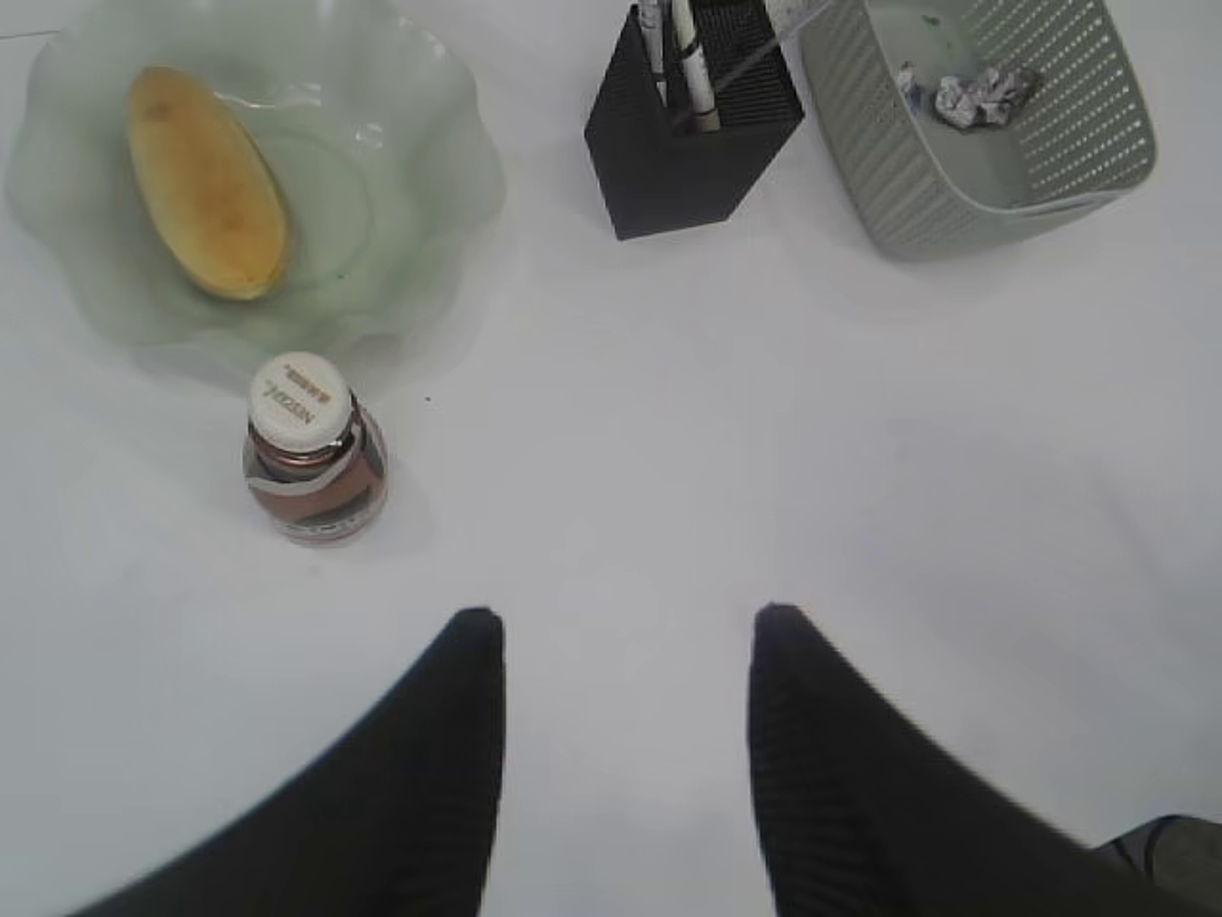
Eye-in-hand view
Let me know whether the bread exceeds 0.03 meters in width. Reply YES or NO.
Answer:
YES.
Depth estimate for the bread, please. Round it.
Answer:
0.42 meters.
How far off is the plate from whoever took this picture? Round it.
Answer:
0.51 meters.
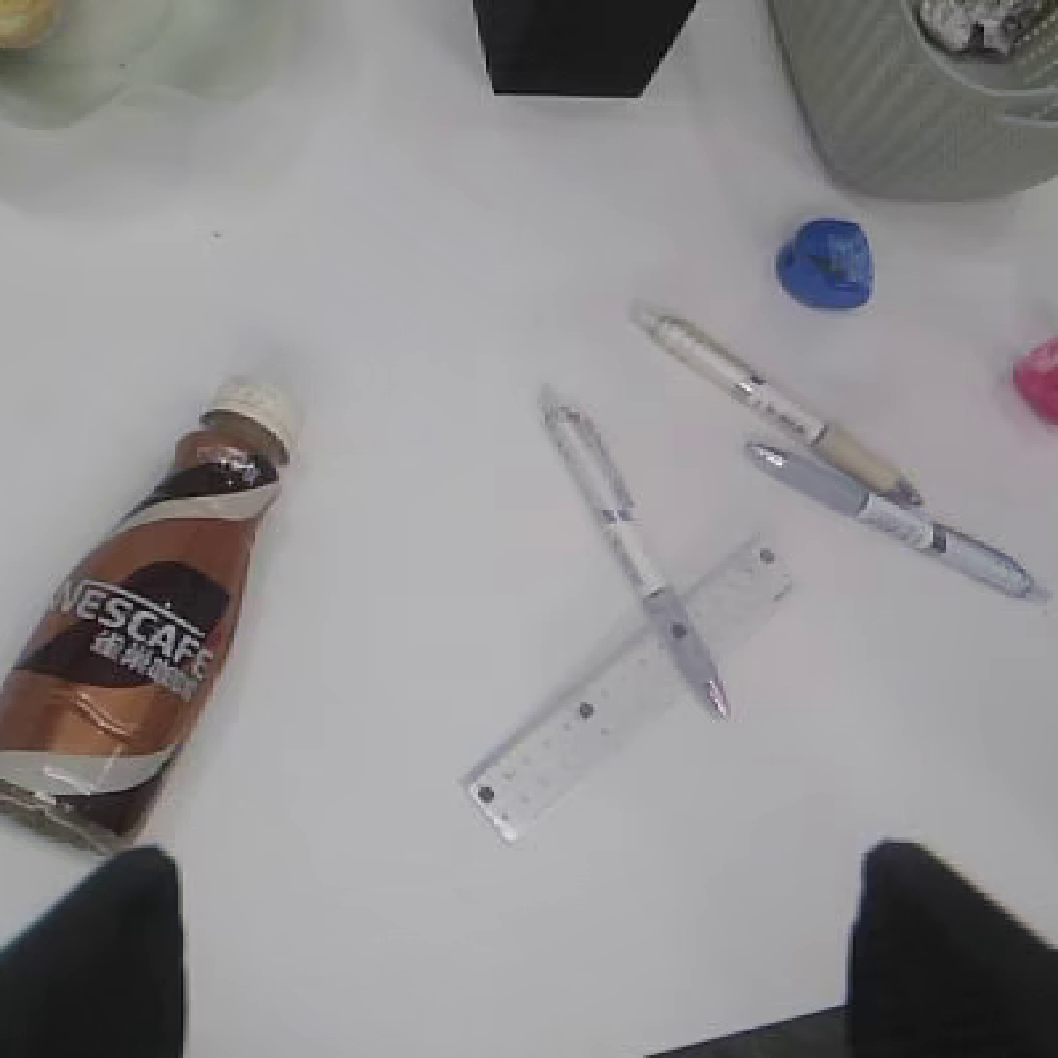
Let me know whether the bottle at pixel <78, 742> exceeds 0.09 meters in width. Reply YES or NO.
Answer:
NO.
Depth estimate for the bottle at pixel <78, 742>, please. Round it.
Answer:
0.38 meters.
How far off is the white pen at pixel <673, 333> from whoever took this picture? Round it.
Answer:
0.55 meters.
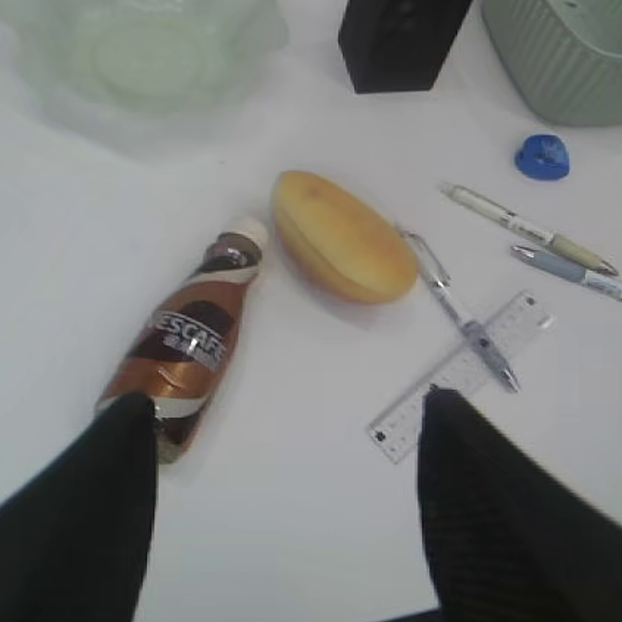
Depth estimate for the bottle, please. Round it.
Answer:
0.40 meters.
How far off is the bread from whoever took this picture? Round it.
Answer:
0.46 meters.
